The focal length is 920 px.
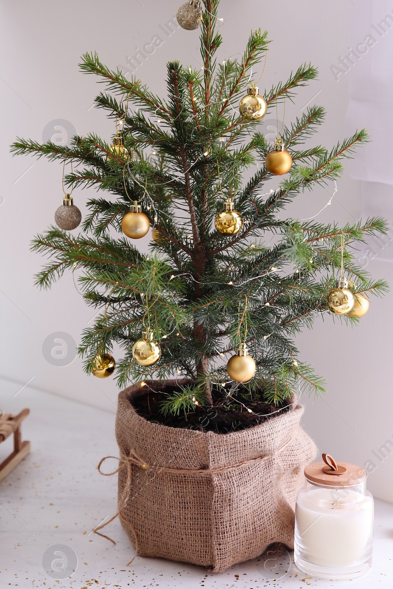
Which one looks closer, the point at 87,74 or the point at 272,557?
the point at 272,557

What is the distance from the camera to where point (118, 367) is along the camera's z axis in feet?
2.97

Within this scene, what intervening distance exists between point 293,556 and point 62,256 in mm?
398

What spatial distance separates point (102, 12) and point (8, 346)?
0.60 meters

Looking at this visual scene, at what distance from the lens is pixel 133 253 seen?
0.91m

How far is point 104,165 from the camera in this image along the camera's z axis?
91cm

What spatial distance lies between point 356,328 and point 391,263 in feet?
0.34

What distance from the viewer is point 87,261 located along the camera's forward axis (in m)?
0.90

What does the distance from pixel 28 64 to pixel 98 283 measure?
646 millimetres

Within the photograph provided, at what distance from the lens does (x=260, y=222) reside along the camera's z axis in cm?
92

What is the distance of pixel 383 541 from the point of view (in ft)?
3.39

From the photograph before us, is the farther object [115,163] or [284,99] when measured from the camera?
[284,99]

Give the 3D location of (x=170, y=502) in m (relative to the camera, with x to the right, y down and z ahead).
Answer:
(-0.03, 0.21, 0.93)

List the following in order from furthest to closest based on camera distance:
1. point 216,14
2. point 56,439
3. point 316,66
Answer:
point 56,439 > point 316,66 > point 216,14

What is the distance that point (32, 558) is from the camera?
975 millimetres

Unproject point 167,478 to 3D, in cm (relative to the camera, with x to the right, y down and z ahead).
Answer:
(-3, 18, 93)

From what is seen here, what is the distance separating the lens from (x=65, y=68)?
138cm

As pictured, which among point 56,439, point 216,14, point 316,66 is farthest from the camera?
point 56,439

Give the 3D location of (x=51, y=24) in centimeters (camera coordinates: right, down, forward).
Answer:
(-22, -41, 138)

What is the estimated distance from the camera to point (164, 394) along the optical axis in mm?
1018

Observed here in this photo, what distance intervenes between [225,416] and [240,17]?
51cm

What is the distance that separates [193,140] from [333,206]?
0.97 feet
